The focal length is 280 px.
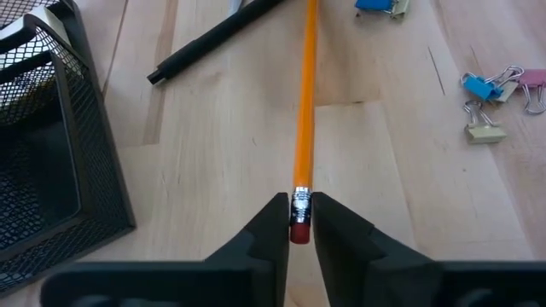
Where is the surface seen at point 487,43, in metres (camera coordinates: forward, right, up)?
(0.162, 0.126, 0.067)

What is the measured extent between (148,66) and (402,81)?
0.166 metres

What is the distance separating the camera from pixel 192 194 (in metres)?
0.148

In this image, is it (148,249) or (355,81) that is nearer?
(148,249)

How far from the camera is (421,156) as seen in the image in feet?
0.461

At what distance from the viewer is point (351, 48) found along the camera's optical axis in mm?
174

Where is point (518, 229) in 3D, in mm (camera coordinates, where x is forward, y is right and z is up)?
(121, 108, -33)

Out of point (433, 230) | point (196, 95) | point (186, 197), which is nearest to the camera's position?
point (433, 230)

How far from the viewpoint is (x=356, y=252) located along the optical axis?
62mm

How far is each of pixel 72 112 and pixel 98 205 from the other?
0.052 metres

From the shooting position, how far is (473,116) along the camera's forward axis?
144 millimetres

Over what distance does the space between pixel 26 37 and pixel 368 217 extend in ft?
0.640

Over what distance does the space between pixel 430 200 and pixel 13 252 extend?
7.11 inches

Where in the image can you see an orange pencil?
[304, 101]

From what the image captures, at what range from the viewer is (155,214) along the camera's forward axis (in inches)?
5.76

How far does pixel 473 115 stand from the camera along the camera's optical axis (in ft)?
0.474

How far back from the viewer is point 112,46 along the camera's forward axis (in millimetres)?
204

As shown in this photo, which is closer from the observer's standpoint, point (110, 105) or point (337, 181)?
point (337, 181)
